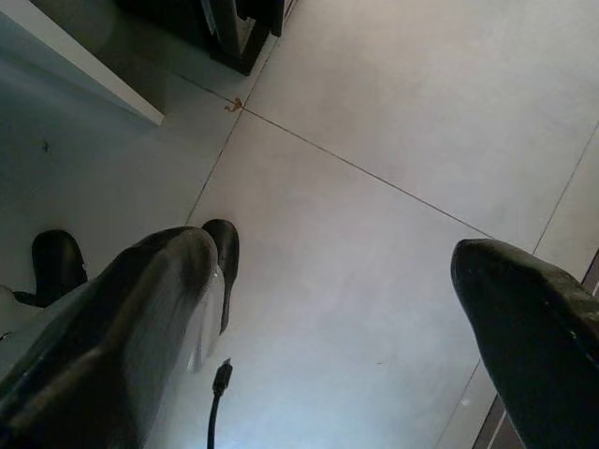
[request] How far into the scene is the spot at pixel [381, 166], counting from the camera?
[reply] ~0.662 meters
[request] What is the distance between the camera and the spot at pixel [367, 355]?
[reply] ~0.692 meters
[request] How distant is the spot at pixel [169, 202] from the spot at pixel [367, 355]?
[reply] ~0.450 meters
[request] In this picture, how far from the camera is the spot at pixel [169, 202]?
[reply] ~0.666 meters
